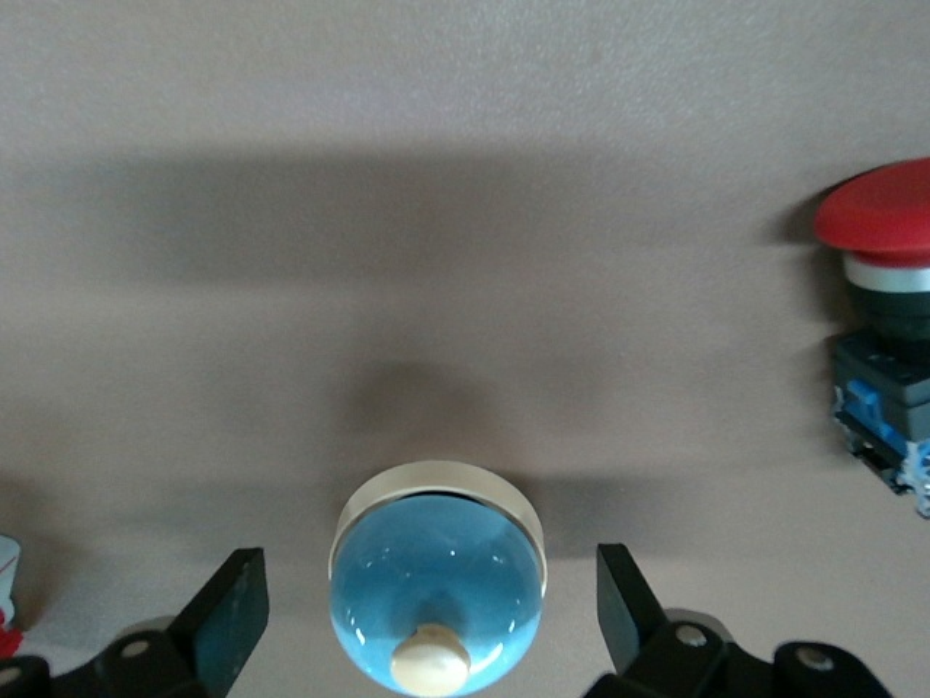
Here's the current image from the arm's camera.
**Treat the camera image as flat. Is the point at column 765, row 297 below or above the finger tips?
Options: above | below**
above

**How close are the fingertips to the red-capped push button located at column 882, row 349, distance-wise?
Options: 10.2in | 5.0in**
5.0in

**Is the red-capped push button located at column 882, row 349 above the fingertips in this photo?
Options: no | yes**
yes

